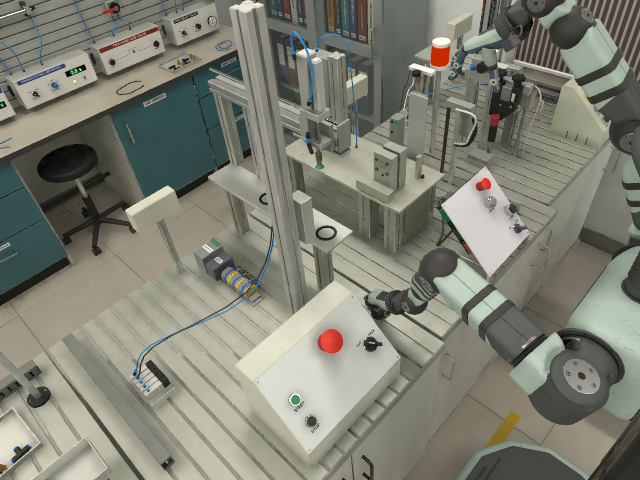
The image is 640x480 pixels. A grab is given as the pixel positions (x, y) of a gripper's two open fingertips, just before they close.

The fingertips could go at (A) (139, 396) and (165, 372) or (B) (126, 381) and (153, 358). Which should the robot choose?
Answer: A

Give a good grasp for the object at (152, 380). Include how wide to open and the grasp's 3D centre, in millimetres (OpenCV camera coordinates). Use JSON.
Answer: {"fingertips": [[137, 394], [166, 373]], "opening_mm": 89, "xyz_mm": [-456, 391, 1345]}

